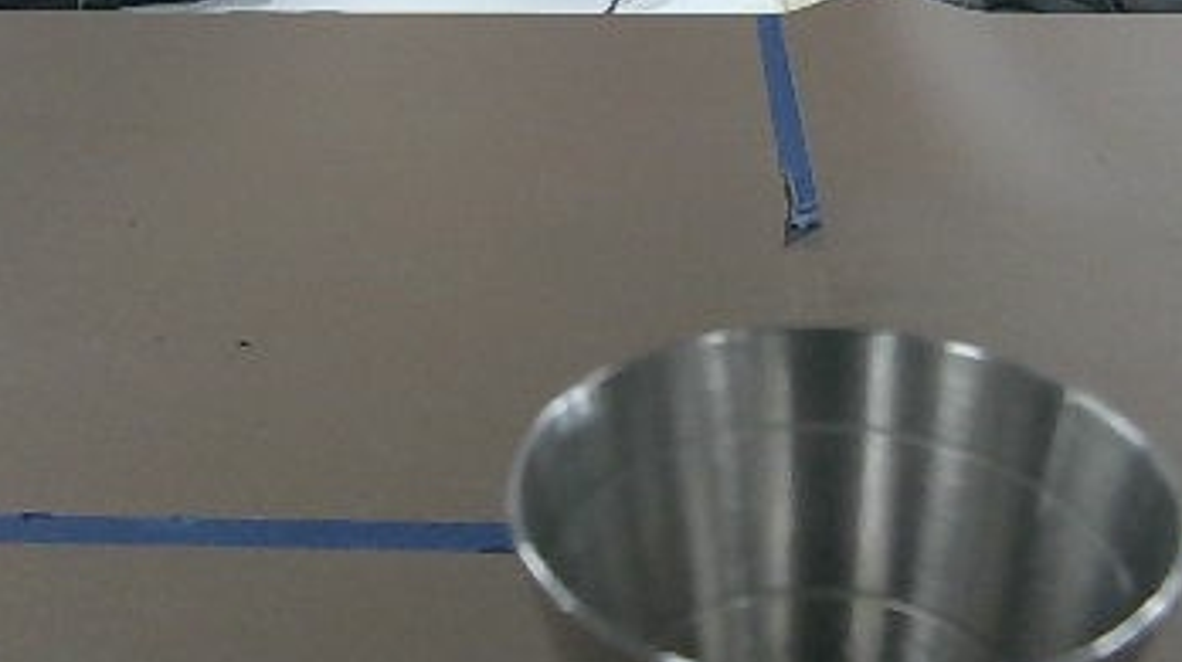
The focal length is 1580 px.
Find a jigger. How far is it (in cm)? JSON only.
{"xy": [861, 572], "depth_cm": 13.7}
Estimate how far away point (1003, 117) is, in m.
0.554
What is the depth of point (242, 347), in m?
0.394
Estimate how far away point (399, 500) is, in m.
0.328
